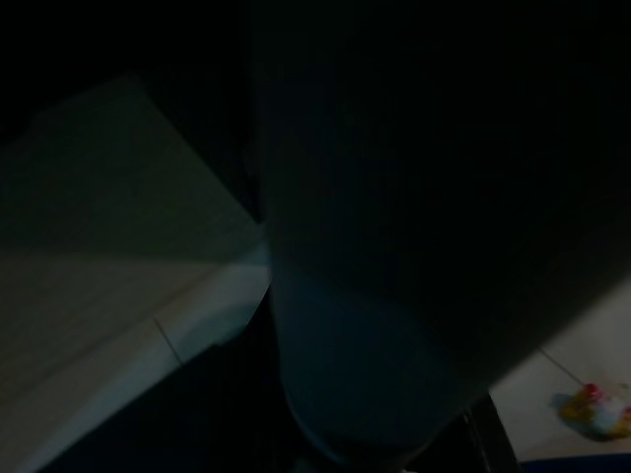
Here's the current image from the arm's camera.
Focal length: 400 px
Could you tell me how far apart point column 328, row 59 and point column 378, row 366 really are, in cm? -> 5.2cm.
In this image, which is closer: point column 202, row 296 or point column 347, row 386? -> Point column 347, row 386.
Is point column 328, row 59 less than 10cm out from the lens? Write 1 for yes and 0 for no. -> 1
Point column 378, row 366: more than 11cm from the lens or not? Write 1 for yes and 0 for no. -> 0
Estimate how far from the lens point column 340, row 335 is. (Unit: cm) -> 6.7cm.
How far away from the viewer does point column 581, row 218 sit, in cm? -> 7.6cm.
